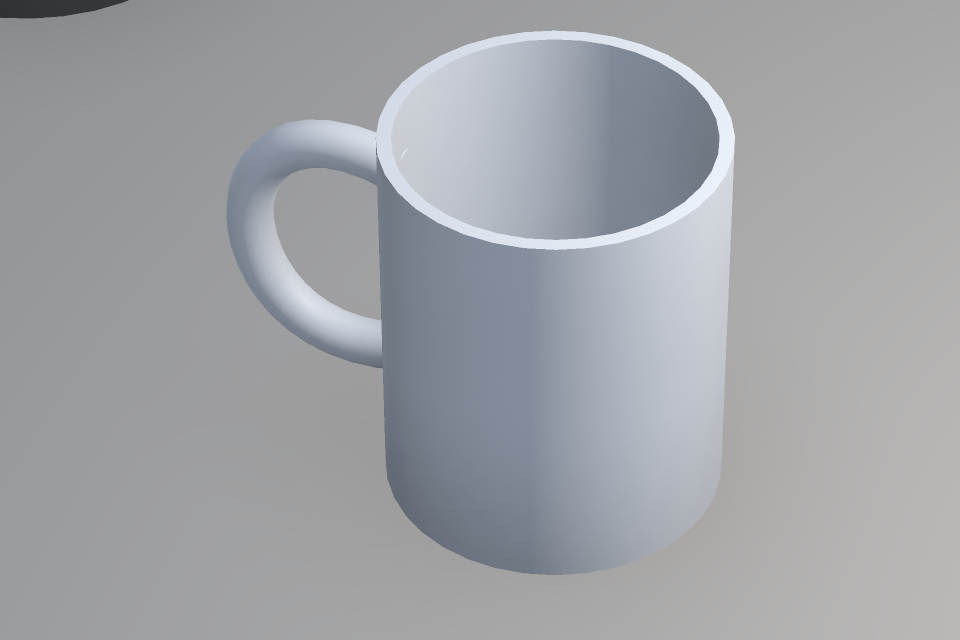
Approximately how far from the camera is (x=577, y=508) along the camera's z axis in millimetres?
817

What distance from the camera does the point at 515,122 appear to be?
0.84 metres

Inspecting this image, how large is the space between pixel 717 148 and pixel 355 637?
0.400 feet

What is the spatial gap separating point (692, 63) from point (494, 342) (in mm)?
189

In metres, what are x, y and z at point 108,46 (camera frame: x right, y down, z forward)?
(-0.089, -0.065, 0.969)

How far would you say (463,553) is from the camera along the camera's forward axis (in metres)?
0.83

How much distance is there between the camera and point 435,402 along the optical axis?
31.94 inches

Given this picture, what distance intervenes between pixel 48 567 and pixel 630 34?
0.22 m

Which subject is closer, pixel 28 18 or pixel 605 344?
pixel 605 344

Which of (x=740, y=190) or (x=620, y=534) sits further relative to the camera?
(x=740, y=190)

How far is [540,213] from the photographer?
0.85m

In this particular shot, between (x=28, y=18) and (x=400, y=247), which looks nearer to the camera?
(x=400, y=247)

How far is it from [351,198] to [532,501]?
0.13 metres

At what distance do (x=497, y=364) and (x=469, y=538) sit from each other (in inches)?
1.95

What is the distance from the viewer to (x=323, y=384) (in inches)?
34.44

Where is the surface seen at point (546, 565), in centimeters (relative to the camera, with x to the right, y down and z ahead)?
(1.4, 5.0, 82.7)

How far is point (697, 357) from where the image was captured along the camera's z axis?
810 mm

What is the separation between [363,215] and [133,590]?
0.425 feet

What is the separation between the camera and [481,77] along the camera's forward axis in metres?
0.83

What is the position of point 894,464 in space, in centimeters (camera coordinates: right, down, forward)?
(8.7, 3.0, 85.4)

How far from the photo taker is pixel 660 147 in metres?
0.83
